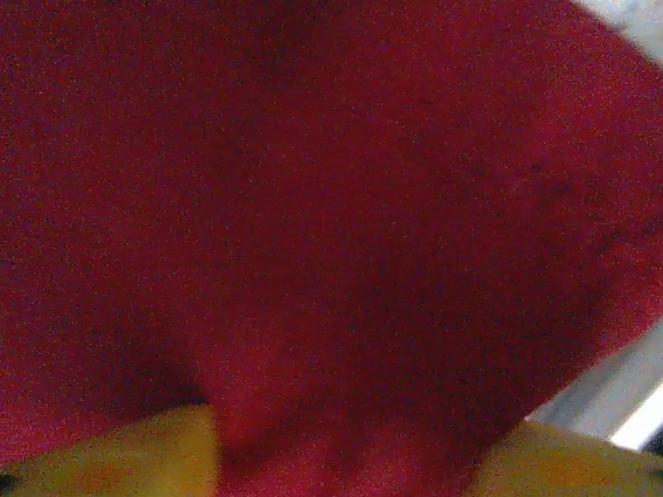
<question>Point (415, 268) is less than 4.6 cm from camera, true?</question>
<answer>Nope</answer>
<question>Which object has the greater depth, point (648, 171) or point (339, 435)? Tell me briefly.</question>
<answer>In this photo, of point (648, 171) and point (339, 435), the more distant one is point (339, 435).</answer>
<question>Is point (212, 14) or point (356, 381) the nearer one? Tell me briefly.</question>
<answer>Between point (356, 381) and point (212, 14), the nearer to the camera turns out to be point (212, 14).</answer>
